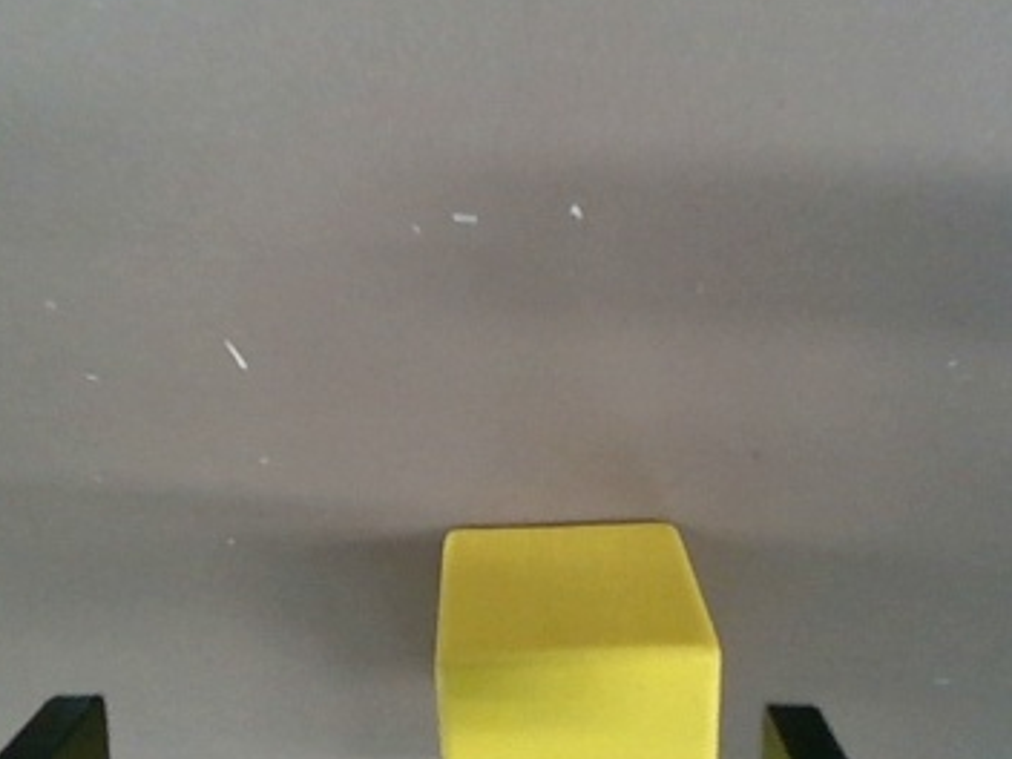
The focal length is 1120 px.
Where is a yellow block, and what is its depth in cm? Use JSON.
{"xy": [570, 705], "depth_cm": 19.2}
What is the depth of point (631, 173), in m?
0.215
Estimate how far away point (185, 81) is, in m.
0.209
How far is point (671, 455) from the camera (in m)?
0.232
